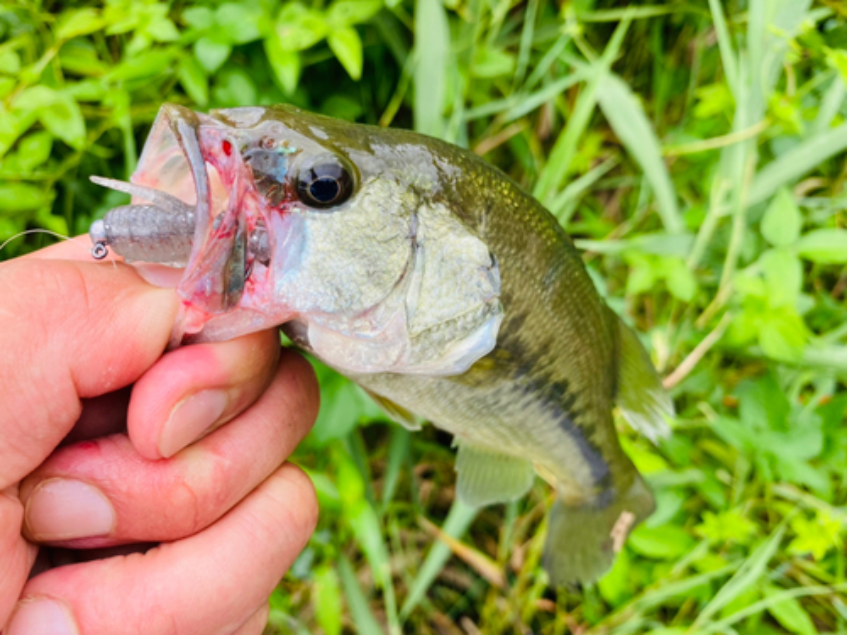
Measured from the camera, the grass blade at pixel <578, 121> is 313 millimeters away.
